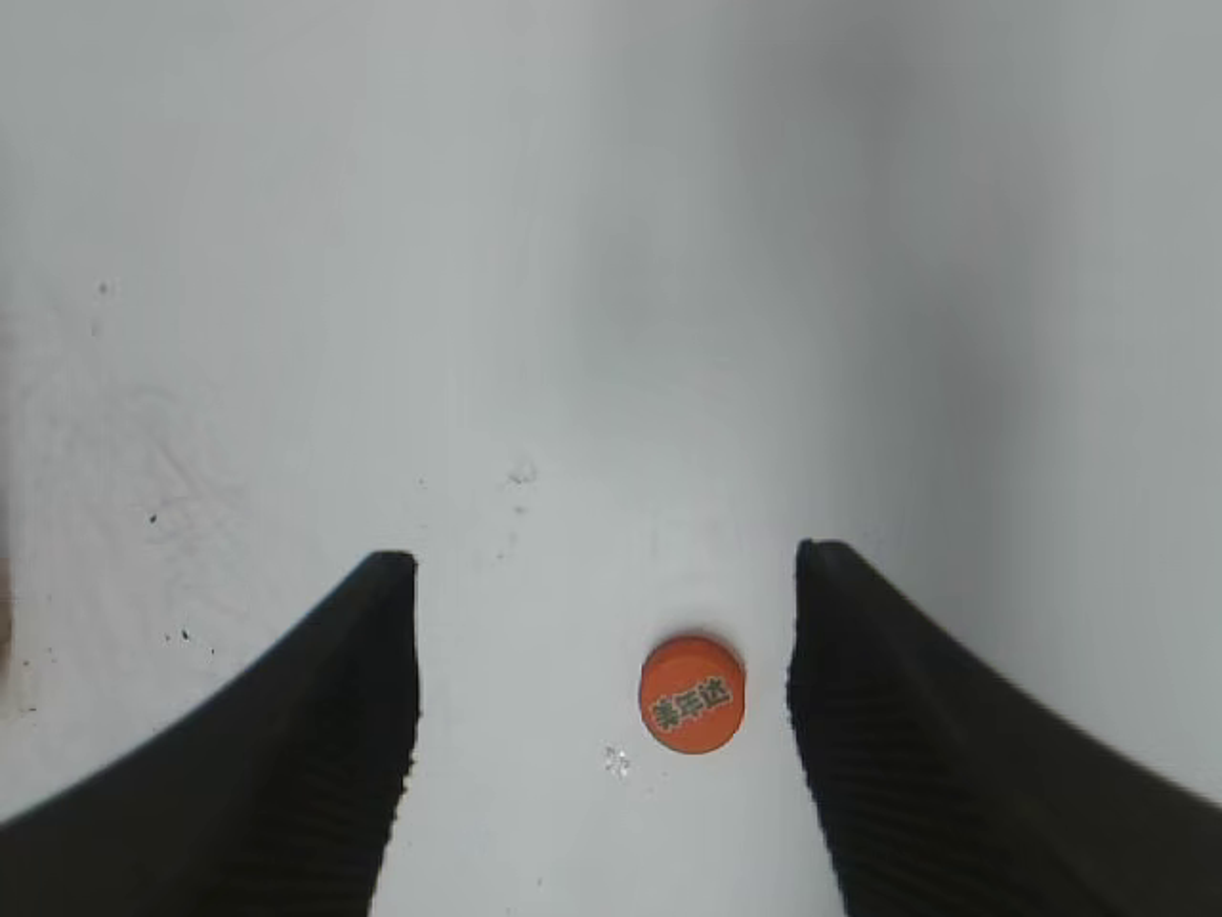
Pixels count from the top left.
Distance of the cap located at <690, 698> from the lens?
Its depth is about 25.4 cm.
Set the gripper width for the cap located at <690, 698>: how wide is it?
Somewhere near 2.9 cm.
